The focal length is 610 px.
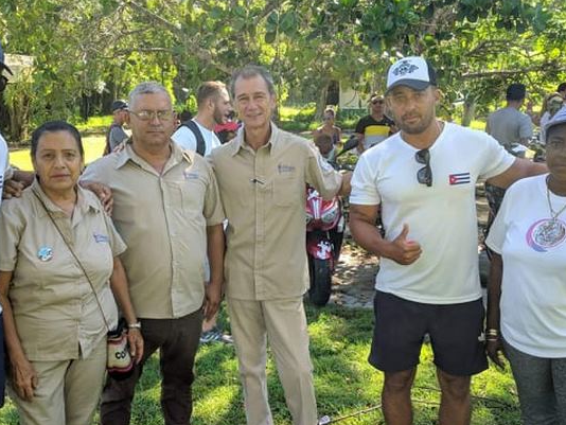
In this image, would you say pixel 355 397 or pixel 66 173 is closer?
pixel 66 173

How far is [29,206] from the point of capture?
8.16ft

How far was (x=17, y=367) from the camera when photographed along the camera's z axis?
2.42 m

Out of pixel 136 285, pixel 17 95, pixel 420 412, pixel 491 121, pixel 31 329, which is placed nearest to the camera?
pixel 31 329

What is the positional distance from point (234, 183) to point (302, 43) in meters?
2.18

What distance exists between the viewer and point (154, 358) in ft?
15.5

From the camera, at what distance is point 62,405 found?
8.44ft

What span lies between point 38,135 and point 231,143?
99cm

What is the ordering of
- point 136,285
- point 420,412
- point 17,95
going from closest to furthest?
point 136,285, point 420,412, point 17,95

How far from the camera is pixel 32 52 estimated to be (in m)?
6.89

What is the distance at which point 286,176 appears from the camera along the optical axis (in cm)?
312

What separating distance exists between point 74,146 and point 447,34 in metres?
3.54

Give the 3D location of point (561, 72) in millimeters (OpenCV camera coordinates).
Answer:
(3676, -1839, 8424)

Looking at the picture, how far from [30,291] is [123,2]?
454cm

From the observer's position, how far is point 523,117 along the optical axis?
7.78 metres

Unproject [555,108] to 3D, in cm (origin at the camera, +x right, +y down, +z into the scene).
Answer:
(357, -135, 830)

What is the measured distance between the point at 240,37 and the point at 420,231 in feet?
11.0

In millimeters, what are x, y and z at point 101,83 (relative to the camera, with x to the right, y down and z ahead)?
(-2768, -1959, 9379)

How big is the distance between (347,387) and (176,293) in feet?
5.88

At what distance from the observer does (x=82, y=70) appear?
6702 millimetres

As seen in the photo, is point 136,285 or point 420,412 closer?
point 136,285

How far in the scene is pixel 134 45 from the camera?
8.14 m

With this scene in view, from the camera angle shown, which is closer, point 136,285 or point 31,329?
point 31,329
